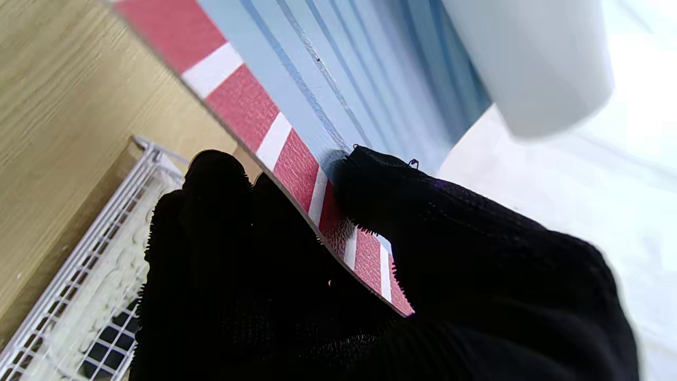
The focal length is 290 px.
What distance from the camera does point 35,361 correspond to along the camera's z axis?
8.07 inches

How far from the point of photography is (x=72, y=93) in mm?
182

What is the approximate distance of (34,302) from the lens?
228 millimetres

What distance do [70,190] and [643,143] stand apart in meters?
0.950

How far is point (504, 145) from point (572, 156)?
0.473ft

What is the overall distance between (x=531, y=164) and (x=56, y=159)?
70.7 cm

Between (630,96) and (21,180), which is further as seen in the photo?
(630,96)

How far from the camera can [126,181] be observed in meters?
0.242

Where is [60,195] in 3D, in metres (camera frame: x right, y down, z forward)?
(-0.197, 0.003, 0.209)

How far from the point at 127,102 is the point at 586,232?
75.8cm

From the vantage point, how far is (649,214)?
573 mm

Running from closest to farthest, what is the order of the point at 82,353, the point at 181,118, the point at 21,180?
the point at 21,180
the point at 82,353
the point at 181,118

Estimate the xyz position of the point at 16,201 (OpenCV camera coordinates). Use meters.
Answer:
(-0.198, 0.006, 0.179)

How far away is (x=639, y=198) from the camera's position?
22.76 inches

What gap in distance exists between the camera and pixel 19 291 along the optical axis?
210 millimetres

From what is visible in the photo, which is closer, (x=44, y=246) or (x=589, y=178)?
(x=44, y=246)

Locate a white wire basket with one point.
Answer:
[85, 275]

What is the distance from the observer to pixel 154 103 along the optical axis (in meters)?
0.259
